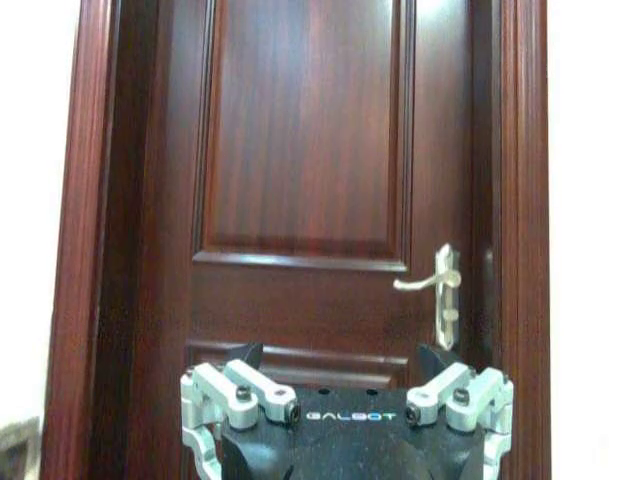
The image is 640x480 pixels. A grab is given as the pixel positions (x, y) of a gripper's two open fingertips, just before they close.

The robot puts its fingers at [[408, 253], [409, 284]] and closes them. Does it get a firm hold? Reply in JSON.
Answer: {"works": false, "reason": "finger_hits_object"}

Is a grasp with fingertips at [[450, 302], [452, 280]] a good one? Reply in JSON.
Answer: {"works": false, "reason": "finger_hits_object"}

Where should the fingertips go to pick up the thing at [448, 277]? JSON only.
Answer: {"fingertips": [[424, 270], [425, 295]]}

